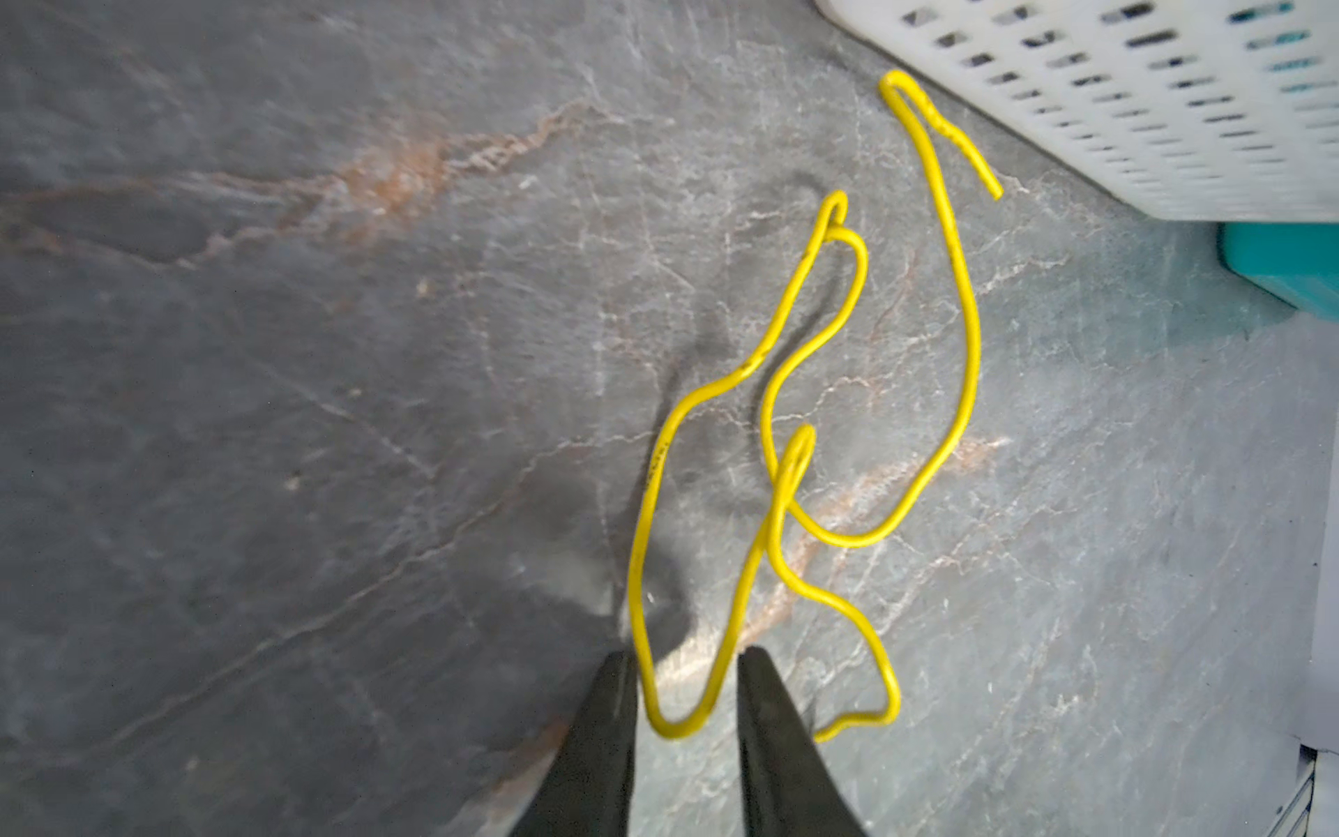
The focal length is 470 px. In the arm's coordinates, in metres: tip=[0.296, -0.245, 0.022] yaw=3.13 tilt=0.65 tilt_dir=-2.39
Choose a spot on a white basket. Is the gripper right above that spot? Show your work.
White basket: pixel (1183, 97)
Where the gripper would land: (653, 661)
Offset right in the picture ≈ 0.105 m
Offset up in the picture ≈ 0.115 m
Picture right, in the arm's axes = (cos(yaw), sin(yaw)) = (cos(3.13), sin(3.13)) = (-1.000, 0.012)
Picture up, in the arm's axes = (-sin(yaw), cos(yaw)) = (-0.012, -1.000)
Move = offset right × picture right + offset up × picture up = 0.105 × (-1.000, 0.012) + 0.115 × (-0.012, -1.000) = (-0.106, -0.114) m
New position = tip + move = (0.296, -0.245) + (-0.106, -0.114) = (0.190, -0.359) m
Length of the move = √((-0.106)² + (-0.114)²) = 0.156 m
Lined up (within 0.02 m)? 0.156 ≥ 0.02, so no
